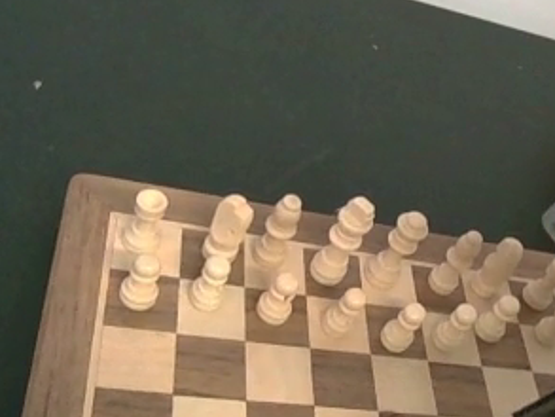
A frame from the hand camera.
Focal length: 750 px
<question>Give the depth of the surface at (x=55, y=165) relative to the camera. (in meters) Roughly is fine. Answer in JSON.</question>
<answer>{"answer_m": 0.40}</answer>
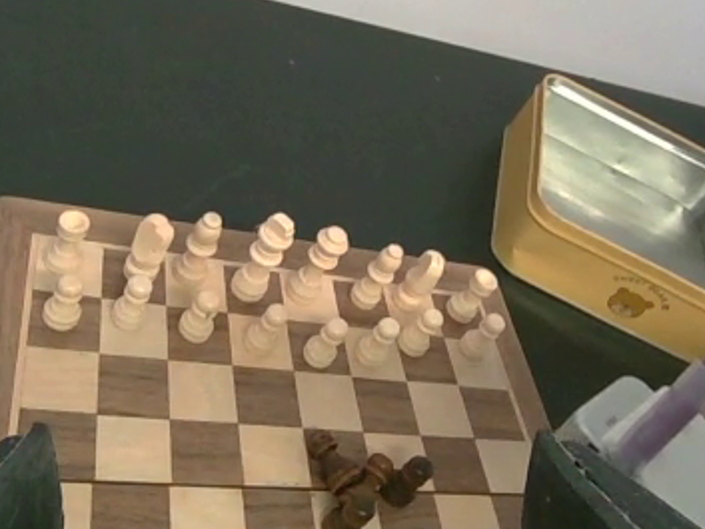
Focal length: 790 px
<question>Give the depth of the surface at (x=596, y=352) relative to the camera. (in meters) Roughly is fine. Answer in JSON.</question>
<answer>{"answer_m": 0.52}</answer>
